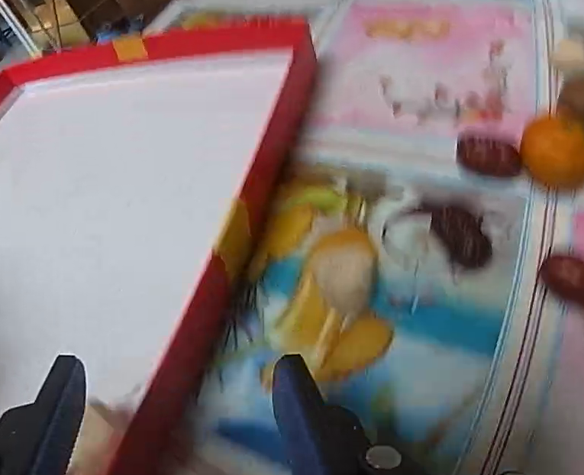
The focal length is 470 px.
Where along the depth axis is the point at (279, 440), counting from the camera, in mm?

141 mm

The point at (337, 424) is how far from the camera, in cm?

9.1 cm

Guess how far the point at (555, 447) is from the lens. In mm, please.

116 mm

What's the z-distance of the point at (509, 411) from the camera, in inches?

5.0 in

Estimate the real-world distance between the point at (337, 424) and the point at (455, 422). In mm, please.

61 mm

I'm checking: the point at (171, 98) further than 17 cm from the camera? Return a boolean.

true

